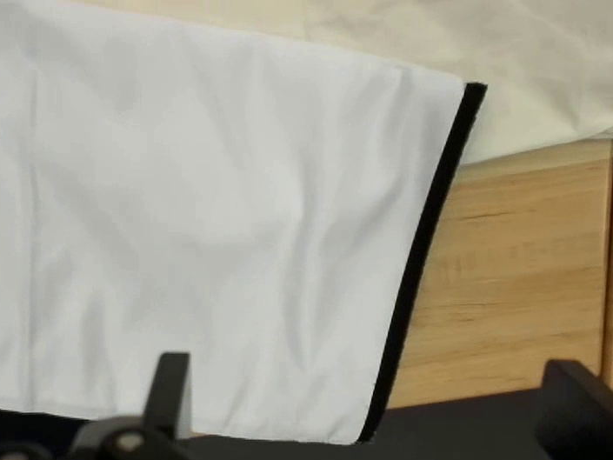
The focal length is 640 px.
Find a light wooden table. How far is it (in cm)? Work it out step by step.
Position in the image: (512, 278)
Opposite edges: (425, 269), (606, 279)
Apparent size = √((606 - 425)² + (279 - 269)²) = 181 px
True size ≈ 13.3 cm
Depth = focal length × true size / apparent size = 640 × 13.3 / 181 = 47.0 cm
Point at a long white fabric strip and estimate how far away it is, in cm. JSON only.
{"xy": [182, 192], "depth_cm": 43.3}
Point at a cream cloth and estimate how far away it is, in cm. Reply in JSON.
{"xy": [530, 79], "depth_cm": 40.2}
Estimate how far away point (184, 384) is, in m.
0.140
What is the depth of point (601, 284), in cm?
46.7
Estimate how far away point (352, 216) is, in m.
0.440
